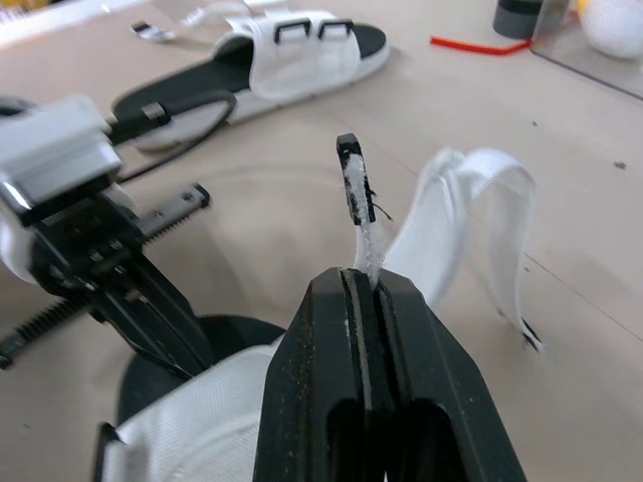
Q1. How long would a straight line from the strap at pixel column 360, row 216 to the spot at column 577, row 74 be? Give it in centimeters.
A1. 39.1 cm

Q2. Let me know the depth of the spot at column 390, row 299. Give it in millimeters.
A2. 73 mm

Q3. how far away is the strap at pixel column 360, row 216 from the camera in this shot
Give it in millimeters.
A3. 86 mm

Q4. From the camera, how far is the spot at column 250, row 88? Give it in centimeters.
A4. 32.9 cm

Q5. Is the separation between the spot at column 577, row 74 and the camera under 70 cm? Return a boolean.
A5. true

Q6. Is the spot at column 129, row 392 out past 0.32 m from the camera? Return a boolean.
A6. false

